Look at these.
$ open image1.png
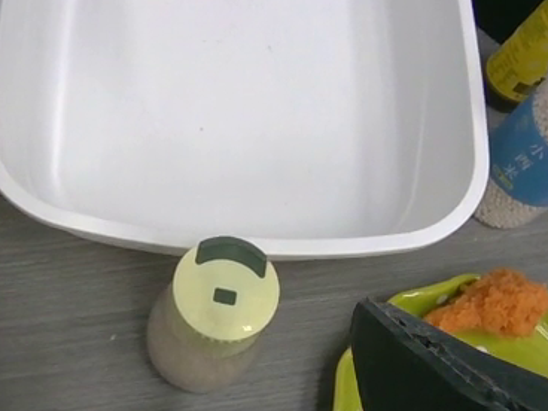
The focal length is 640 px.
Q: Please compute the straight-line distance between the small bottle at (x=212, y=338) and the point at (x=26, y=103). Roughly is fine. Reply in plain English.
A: ~20 cm
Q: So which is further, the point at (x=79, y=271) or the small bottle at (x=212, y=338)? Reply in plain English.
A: I think the point at (x=79, y=271).
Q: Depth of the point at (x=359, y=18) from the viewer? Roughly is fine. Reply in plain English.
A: It's 49 cm away.
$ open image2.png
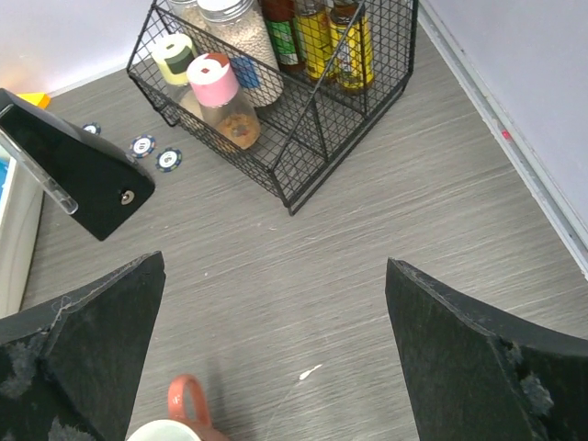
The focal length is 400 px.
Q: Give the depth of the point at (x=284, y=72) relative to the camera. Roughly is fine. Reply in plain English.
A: Roughly 53 cm from the viewpoint.
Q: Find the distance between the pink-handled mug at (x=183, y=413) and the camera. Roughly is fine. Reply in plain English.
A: It's 33 cm away.
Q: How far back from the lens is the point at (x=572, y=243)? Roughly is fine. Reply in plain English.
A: Approximately 40 cm.
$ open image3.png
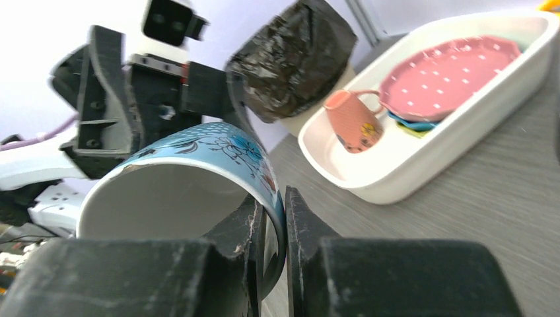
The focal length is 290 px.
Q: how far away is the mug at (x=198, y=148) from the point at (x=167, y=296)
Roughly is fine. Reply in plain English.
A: It comes to 8 cm.
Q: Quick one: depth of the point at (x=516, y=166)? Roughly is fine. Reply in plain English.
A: It's roughly 33 cm from the lens.
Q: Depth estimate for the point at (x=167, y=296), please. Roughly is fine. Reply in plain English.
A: Somewhere near 3 cm.
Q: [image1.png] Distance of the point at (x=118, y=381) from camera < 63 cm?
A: yep
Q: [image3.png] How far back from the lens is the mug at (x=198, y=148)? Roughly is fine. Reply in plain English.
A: Depth: 11 cm.
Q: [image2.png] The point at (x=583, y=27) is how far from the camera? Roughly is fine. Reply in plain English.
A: I'd say 36 cm.
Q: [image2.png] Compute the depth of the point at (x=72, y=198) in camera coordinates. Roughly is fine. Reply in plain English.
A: Roughly 46 cm.
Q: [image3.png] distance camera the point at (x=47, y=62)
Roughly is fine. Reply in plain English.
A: 61 cm.
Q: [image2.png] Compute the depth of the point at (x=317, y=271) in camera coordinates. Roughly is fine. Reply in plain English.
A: About 45 cm from the camera.
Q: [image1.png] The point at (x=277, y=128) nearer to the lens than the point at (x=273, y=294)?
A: nope
